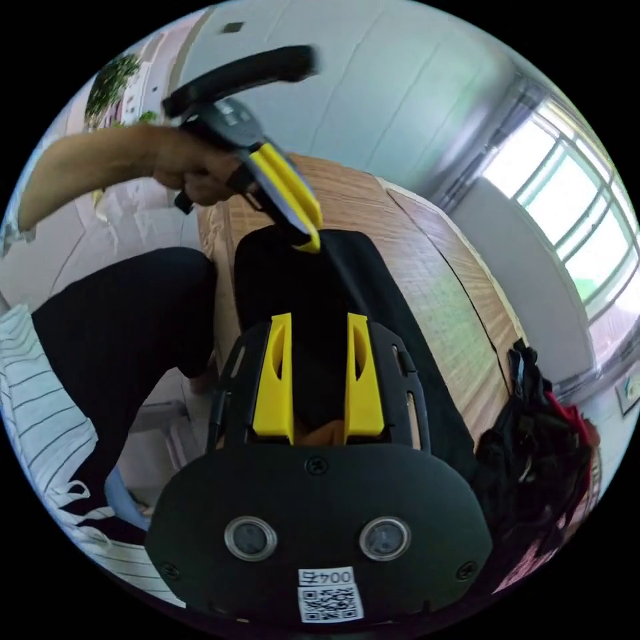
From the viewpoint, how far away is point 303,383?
0.199 metres

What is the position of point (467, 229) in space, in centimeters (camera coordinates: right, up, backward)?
(161.7, 105.1, -148.7)

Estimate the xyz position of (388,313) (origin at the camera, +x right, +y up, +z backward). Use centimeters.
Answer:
(11.6, 2.0, -30.5)

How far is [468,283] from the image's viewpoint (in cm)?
65.9

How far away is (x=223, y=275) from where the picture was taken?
283 mm

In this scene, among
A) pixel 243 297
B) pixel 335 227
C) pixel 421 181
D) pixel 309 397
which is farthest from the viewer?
pixel 421 181

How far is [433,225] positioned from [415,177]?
1.342 m

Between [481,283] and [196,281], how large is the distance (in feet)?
4.000

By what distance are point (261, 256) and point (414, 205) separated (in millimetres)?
1095

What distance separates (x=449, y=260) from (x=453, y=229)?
0.745 m

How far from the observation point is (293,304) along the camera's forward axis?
0.785 feet

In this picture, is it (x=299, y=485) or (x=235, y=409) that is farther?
(x=235, y=409)

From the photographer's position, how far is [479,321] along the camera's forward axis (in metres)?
0.544

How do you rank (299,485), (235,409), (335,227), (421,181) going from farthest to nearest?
1. (421,181)
2. (335,227)
3. (235,409)
4. (299,485)

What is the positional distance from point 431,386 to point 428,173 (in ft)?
7.838

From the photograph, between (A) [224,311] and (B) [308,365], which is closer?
(B) [308,365]

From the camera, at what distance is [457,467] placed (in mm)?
212

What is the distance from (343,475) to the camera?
1.65 inches

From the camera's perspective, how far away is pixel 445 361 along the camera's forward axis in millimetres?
372

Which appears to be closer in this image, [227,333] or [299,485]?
[299,485]

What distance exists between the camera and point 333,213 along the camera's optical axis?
18.64 inches

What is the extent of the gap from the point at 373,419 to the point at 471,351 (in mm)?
570

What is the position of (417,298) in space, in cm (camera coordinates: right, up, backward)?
(24.7, 6.7, -43.0)
